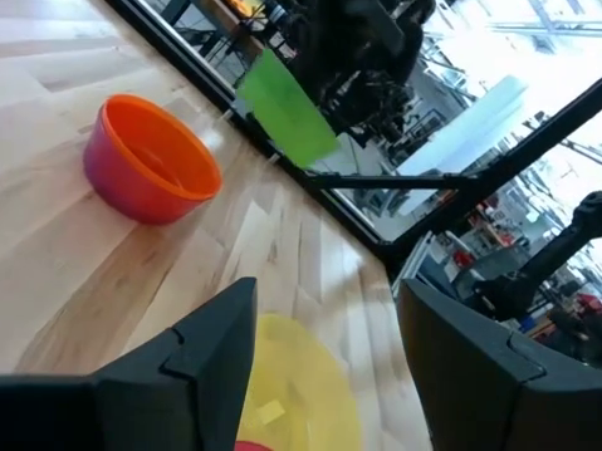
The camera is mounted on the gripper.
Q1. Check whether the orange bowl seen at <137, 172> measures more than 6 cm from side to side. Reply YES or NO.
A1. YES

